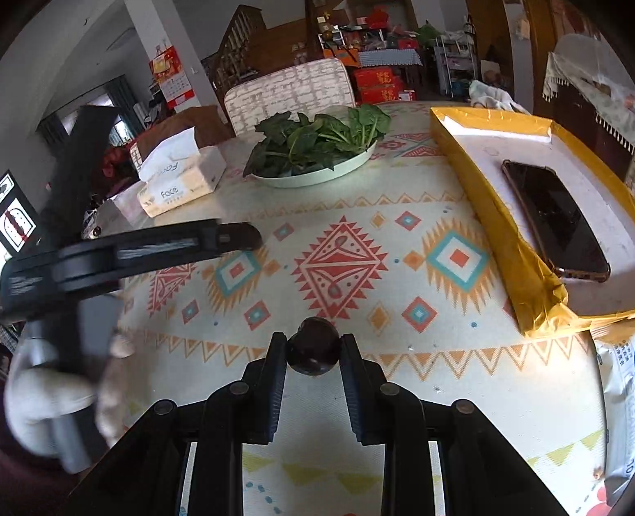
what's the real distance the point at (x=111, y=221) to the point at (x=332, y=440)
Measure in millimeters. Around 716 mm, point to point.
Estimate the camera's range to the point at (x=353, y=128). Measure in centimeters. That's 25.3 cm.
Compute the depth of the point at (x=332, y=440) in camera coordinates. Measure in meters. About 0.108 m.
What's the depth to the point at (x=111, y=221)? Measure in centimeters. Around 50.5 cm.
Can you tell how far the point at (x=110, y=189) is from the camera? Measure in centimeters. It's about 252.3 cm away.
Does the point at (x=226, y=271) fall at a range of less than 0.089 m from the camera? no
